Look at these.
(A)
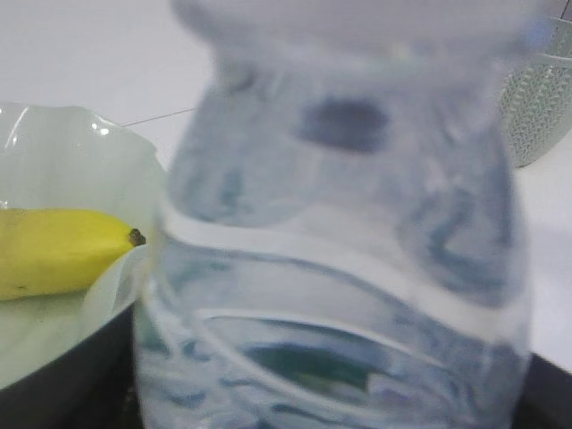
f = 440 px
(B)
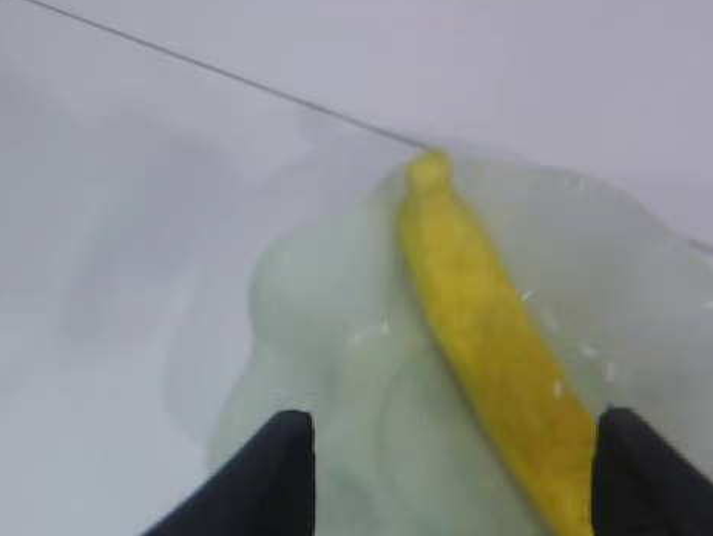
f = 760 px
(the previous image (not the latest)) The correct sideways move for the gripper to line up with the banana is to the left.
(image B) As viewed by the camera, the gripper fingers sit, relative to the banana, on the left.
